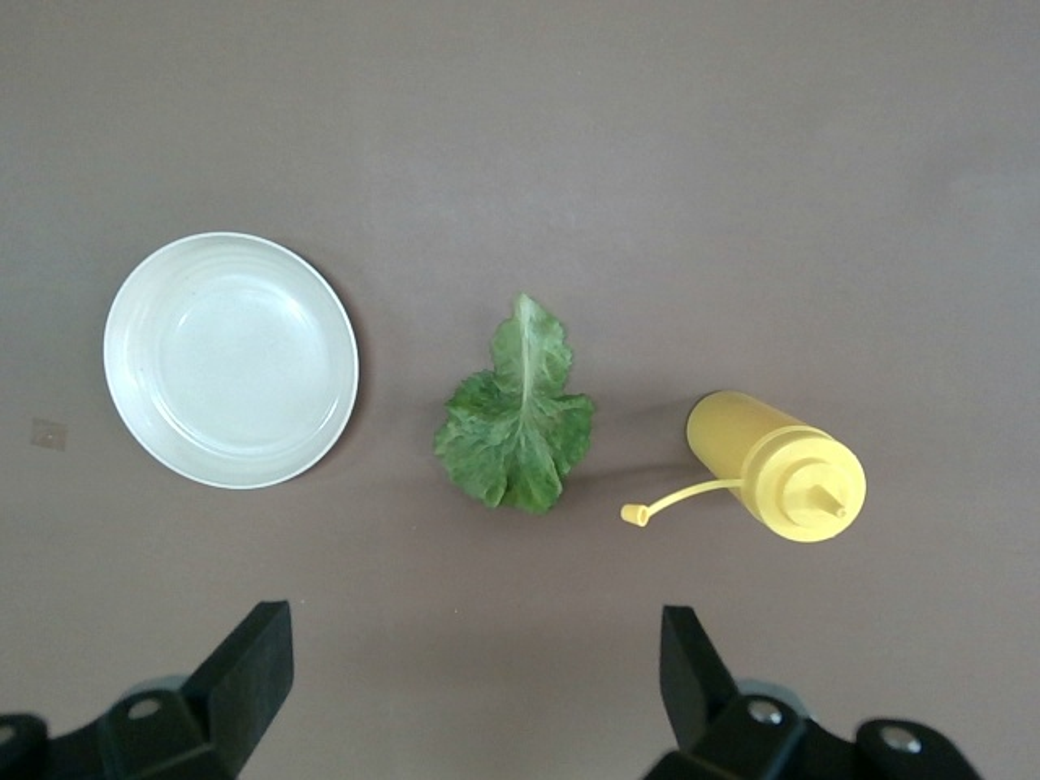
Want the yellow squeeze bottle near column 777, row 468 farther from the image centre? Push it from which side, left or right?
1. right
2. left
2.

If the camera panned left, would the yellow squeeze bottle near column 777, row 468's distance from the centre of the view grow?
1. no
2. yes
2.

